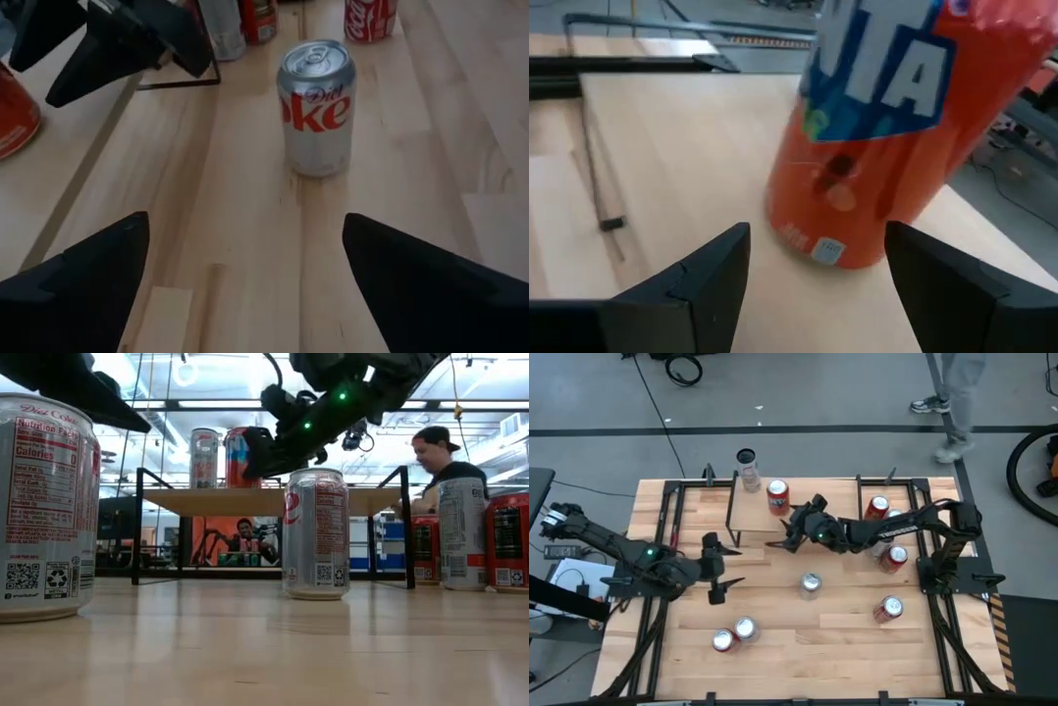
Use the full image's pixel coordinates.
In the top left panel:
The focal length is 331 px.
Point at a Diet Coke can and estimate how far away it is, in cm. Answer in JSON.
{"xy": [316, 107], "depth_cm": 26.4}
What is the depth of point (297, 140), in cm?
30.1
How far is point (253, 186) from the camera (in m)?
0.351
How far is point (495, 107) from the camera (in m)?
0.339
